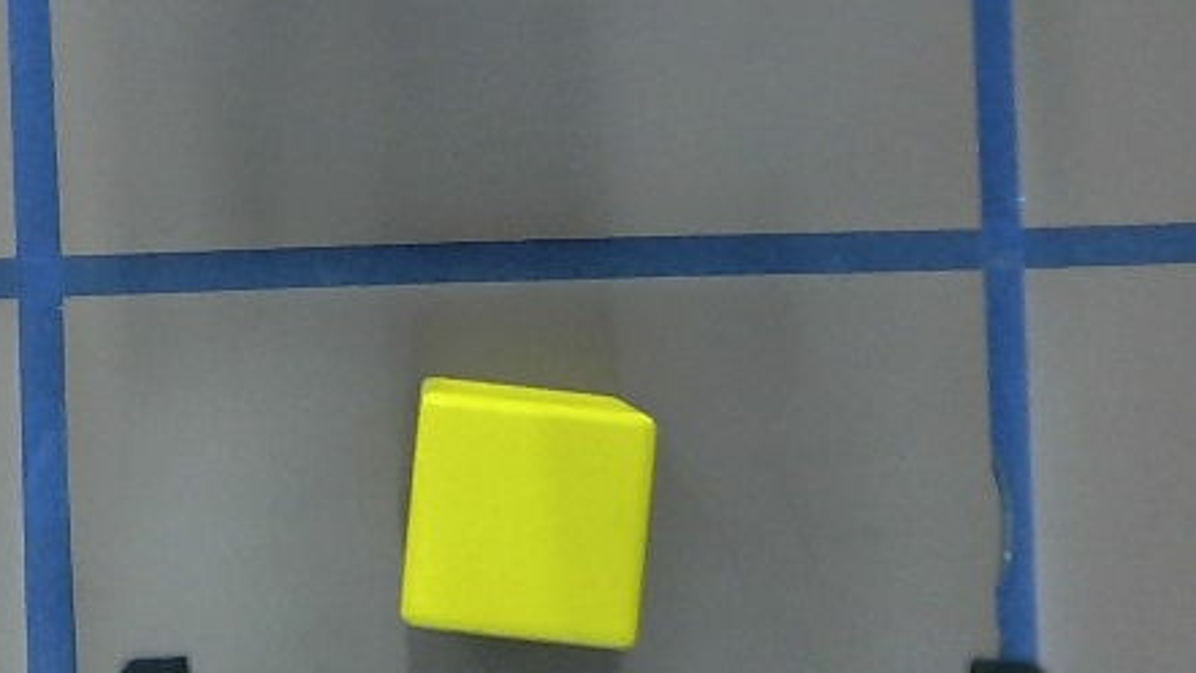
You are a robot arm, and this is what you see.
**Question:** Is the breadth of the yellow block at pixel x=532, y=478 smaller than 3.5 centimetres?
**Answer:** nope

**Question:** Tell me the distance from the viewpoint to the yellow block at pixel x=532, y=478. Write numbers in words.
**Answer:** twenty-eight centimetres

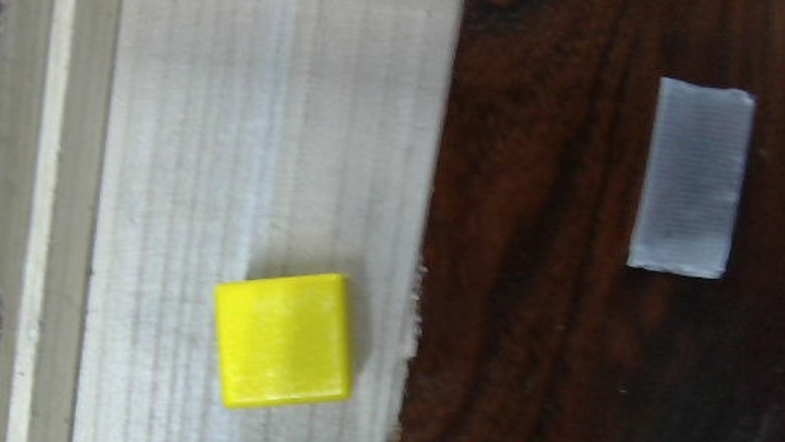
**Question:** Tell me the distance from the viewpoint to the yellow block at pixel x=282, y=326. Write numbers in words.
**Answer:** twenty-six centimetres

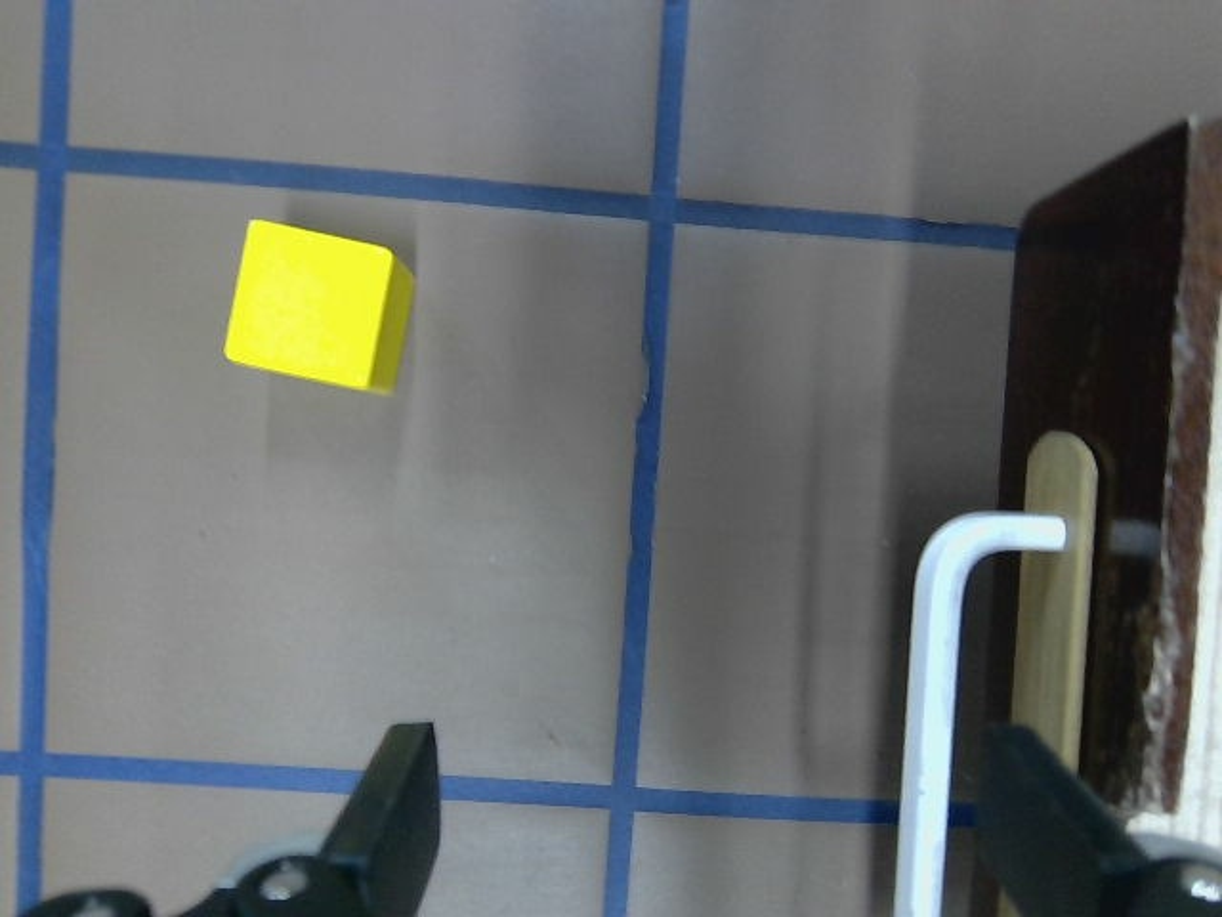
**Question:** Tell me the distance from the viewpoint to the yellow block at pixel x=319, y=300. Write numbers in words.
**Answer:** thirty-one centimetres

